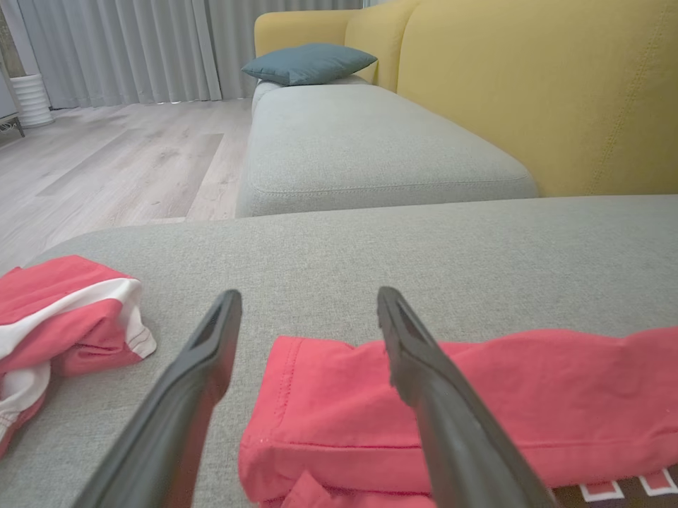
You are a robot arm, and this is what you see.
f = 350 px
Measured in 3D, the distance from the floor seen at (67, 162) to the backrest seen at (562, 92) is 2.205 m.
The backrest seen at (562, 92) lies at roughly 0.659 m from the camera.
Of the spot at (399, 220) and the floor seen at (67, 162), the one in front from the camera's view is the spot at (399, 220).
